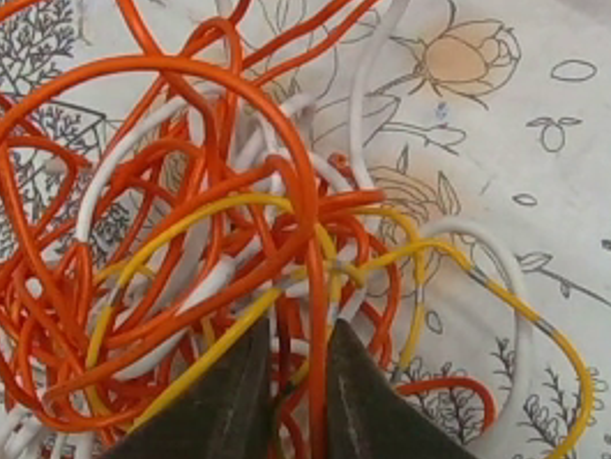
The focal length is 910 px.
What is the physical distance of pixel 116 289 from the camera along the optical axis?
0.138 m

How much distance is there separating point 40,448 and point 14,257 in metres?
0.054

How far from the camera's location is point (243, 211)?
0.147 metres

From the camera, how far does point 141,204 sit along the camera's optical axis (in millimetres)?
180

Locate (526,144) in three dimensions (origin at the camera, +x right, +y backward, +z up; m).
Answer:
(0.044, -0.179, 0.017)

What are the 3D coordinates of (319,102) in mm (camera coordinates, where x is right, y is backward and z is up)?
(3, -192, 27)

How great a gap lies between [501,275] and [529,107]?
0.112 ft

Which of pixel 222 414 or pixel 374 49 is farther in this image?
pixel 374 49

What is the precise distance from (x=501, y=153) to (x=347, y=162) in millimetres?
31

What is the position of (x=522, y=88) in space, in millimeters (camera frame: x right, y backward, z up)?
(43, -181, 28)

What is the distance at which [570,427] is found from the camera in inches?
6.66

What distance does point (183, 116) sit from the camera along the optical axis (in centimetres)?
16.5

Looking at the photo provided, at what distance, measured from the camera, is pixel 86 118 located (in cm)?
20.6

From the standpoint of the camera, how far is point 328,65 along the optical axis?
7.58 inches

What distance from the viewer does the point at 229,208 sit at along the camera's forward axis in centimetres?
14.5

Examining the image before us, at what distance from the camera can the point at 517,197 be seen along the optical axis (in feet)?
0.584

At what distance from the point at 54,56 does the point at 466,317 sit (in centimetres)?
11.2

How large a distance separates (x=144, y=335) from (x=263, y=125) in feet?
0.152
